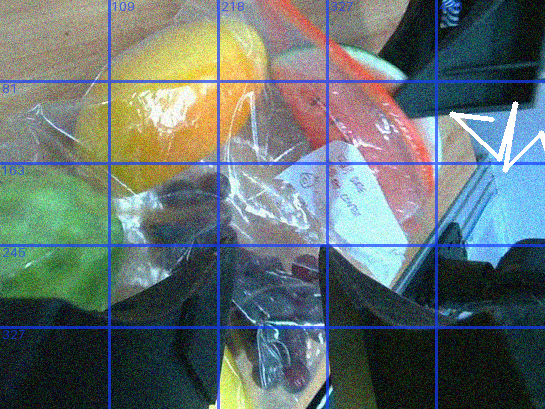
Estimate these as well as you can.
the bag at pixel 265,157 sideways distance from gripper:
0.8 cm left
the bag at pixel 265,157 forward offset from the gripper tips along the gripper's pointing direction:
6.8 cm
